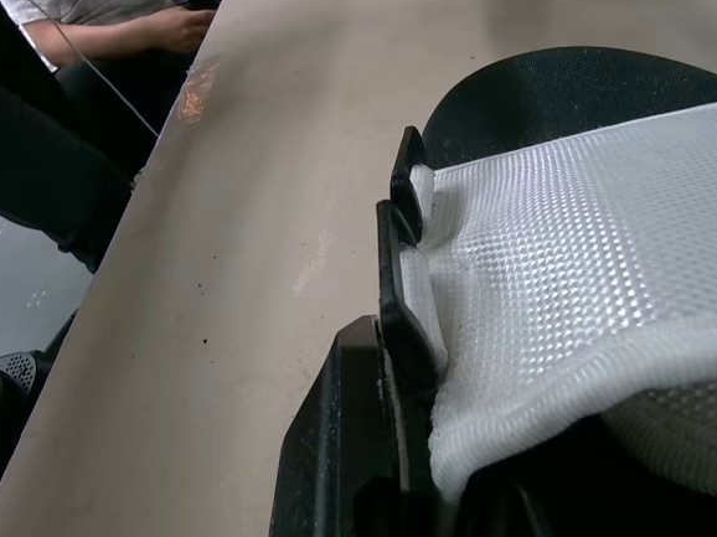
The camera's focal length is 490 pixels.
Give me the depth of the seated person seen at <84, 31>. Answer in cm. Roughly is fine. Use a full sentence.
In this image, the depth of the seated person seen at <84, 31> is roughly 91 cm.

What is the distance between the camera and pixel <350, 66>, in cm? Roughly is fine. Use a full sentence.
Along the camera's viewing axis, pixel <350, 66> is 27 cm out.

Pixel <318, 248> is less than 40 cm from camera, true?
yes

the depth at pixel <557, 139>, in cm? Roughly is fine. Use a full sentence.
Relative to the camera, pixel <557, 139> sits at a depth of 12 cm.

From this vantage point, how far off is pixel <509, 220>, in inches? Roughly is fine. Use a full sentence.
Along the camera's viewing axis, pixel <509, 220> is 4 in out.

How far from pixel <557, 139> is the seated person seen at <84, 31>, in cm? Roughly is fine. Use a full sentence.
The estimated distance from pixel <557, 139> to the seated person seen at <84, 31> is 105 cm.

